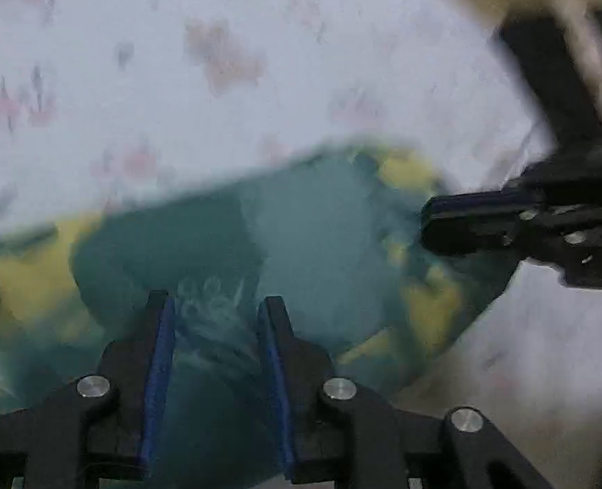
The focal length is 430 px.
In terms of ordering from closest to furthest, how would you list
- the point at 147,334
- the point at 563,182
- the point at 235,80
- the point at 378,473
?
the point at 378,473 → the point at 147,334 → the point at 563,182 → the point at 235,80

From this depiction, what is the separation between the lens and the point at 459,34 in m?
0.420

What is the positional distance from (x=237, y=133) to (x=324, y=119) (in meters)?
0.064

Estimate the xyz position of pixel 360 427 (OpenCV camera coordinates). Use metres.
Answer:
(0.013, 0.035, 0.077)

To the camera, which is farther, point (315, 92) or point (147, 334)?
point (315, 92)

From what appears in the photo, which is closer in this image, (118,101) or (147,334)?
(147,334)

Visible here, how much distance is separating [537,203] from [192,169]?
161 mm

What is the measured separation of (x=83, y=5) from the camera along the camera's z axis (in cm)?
21.5

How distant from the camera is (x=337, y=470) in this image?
0.251ft

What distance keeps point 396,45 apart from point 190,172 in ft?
0.808

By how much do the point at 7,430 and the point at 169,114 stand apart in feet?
0.597

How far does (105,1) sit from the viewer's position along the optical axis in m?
0.225

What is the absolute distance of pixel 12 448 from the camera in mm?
61

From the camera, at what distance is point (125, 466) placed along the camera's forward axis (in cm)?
6.9

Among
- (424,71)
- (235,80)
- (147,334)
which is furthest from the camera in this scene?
(424,71)

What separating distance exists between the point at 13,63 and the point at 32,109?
3.7 centimetres

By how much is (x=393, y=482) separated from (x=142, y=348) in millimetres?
65

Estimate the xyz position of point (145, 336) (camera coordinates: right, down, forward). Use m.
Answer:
(-0.038, 0.024, 0.100)

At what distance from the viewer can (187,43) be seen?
0.239 meters

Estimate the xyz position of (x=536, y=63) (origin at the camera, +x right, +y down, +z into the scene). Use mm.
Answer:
(281, -192, 406)

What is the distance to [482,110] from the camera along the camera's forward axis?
357mm

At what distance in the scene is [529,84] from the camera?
16.11 inches

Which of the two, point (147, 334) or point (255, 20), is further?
point (255, 20)
